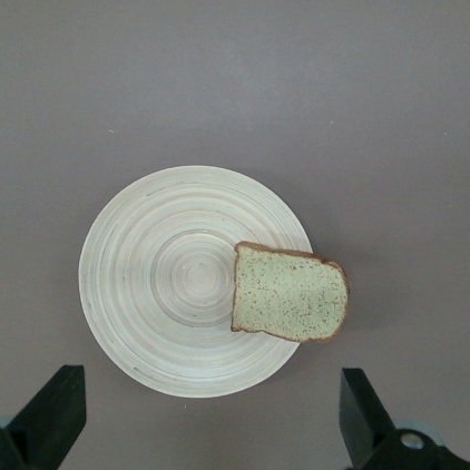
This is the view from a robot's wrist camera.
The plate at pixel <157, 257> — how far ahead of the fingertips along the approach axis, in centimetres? 39.6 centimetres
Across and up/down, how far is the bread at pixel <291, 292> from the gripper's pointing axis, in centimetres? 6.9 centimetres right / 6.5 centimetres down
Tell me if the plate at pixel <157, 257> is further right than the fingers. no
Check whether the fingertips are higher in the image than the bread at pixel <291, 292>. no
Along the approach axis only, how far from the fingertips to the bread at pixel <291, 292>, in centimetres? 35.3 centimetres
